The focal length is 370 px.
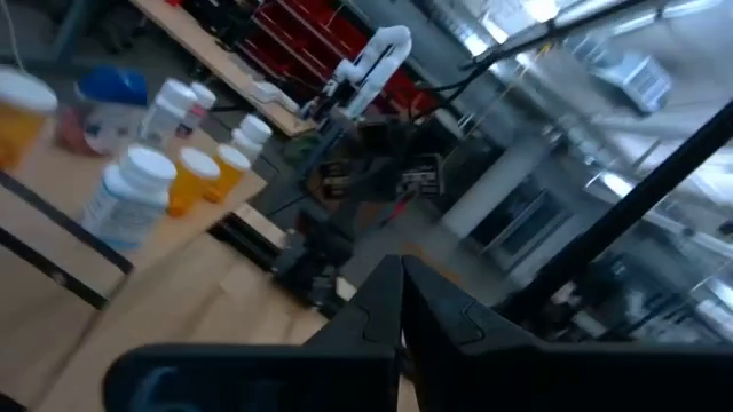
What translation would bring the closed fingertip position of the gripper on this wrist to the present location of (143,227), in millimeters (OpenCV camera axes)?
(-203, -4, 206)

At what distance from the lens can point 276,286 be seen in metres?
0.707

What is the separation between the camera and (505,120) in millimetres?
4820

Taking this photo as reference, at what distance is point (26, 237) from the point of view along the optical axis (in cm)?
26.9

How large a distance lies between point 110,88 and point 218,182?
155 millimetres

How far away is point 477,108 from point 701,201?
2.669 meters

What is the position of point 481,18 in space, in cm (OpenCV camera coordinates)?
(127.5, -216.3, 417.4)

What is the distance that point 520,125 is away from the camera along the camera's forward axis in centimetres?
481.2

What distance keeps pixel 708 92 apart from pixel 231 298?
414.8 cm

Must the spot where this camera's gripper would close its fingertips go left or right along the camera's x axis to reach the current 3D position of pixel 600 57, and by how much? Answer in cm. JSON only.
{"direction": "right", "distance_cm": 216.2}

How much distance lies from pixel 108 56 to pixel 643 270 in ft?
18.458

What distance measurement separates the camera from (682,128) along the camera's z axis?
3.360 meters

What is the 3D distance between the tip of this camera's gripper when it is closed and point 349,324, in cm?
4.7

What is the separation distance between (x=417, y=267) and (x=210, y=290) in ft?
1.837

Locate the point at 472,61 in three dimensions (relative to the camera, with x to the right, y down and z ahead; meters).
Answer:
(1.284, -1.844, 4.587)

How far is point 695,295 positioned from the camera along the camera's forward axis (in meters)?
3.695

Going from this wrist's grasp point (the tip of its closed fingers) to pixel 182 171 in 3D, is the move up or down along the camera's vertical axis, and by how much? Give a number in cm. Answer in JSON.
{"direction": "up", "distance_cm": 5.9}

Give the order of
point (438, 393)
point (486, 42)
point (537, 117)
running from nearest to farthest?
1. point (438, 393)
2. point (486, 42)
3. point (537, 117)

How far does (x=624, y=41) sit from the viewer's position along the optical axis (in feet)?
11.341

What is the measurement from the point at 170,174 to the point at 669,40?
4032 millimetres

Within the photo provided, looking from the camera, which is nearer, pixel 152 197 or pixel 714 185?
pixel 152 197

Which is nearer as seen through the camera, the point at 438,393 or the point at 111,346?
the point at 438,393

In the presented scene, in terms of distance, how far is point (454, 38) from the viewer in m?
4.524

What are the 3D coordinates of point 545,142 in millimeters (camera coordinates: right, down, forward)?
(2294, -872, 4794)

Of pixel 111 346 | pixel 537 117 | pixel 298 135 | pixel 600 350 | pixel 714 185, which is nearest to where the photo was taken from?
pixel 600 350

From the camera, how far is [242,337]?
0.548 meters

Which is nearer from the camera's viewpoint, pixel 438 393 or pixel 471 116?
pixel 438 393
